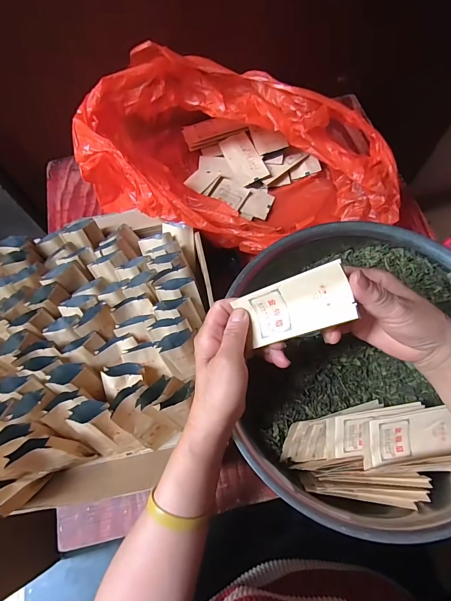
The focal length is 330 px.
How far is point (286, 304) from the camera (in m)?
0.297
